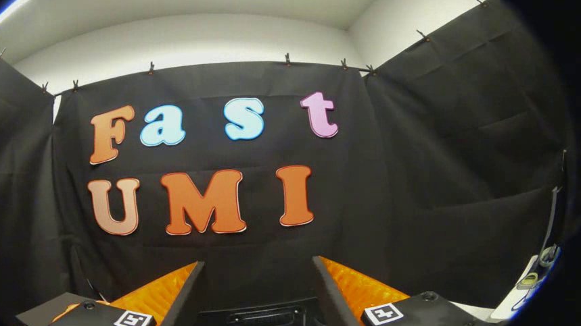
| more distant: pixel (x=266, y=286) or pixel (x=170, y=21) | pixel (x=170, y=21) |
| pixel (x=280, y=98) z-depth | 1160 mm |
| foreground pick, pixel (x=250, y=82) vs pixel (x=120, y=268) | pixel (x=120, y=268) |
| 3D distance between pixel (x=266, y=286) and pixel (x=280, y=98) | 1137 mm |
